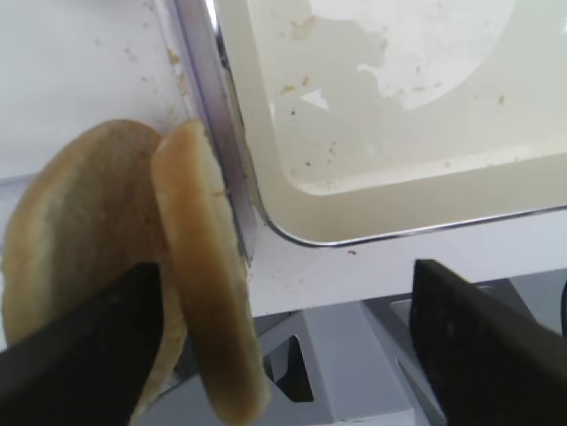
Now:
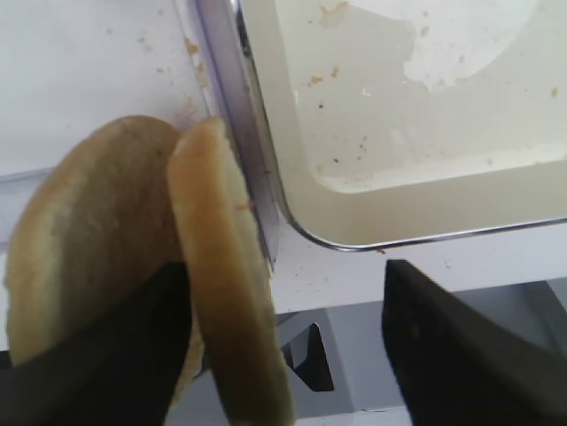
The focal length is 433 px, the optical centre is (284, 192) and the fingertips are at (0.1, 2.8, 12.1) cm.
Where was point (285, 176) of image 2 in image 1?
[261, 178]
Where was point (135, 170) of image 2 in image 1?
[120, 169]
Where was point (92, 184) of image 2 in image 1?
[82, 178]
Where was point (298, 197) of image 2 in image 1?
[273, 198]
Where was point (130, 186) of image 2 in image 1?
[116, 183]
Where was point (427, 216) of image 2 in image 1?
[393, 214]
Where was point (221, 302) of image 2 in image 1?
[199, 276]
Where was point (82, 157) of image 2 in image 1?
[74, 153]
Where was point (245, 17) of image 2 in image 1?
[223, 28]
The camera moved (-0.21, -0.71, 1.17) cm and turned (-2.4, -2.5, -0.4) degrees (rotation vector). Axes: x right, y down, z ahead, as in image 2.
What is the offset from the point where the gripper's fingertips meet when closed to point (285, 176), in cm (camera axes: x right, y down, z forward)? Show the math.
In image 1: (261, 178)
Lens distortion: small
Corrected for the turn = (261, 178) rotated by (2.4, 2.5, 0.4) degrees = (280, 160)
Parallax in y = 160 - 176 = -16 px
Pixels from centre = 160 - 192 = -32 px
Depth = (focal length * move down - pixels from centre * move ahead) / parallax = (433 * (-0.71) - (-32) * 1.17) / (-16) = (-307.43 - (-37.44)) / (-16) = -269.99 / (-16) = 16.9 cm
Right of the camera = (x - centre x) * depth / focal length = (285 - 284) * 16.9 / 433 = 0.0 cm
Down from the camera = (y - centre y) * depth / focal length = (176 - 192) * 16.9 / 433 = -0.6 cm
From the fingertips = (right, down, depth) - fingertips = (0.0, -0.6, 16.9) - (0.1, 2.8, 12.1) = (-0.1, -3.4, 4.8) cm
Would closing now pinch that exact spot? no
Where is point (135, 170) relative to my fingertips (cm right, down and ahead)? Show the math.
In image 1: (120, 169)
Lens distortion: small
Corrected for the turn = (120, 169) rotated by (2.4, 2.5, 0.4) degrees = (141, 150)
Parallax in y = 150 - 170 = -20 px
Pixels from centre = 150 - 192 = -42 px
Depth = (focal length * move down - pixels from centre * move ahead) / parallax = (433 * (-0.71) - (-42) * 1.17) / (-20) = (-307.43 - (-49.14)) / (-20) = -258.29 / (-20) = 12.9 cm
Right of the camera = (x - centre x) * depth / focal length = (135 - 284) * 12.9 / 433 = -4.4 cm
Down from the camera = (y - centre y) * depth / focal length = (170 - 192) * 12.9 / 433 = -0.7 cm
From the fingertips = (right, down, depth) - fingertips = (-4.4, -0.7, 12.9) - (0.1, 2.8, 12.1) = (-4.5, -3.5, 0.8) cm
Would closing now pinch that exact spot? no
